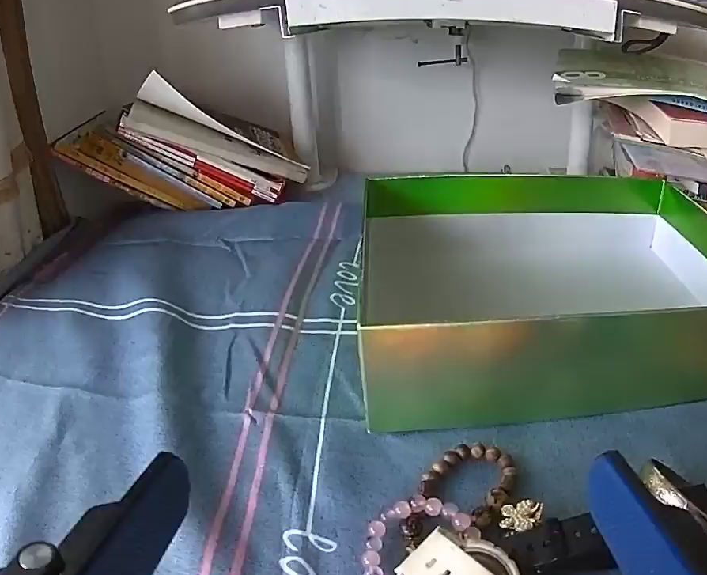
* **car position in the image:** no car in view
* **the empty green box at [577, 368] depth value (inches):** 9
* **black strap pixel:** [561, 542]
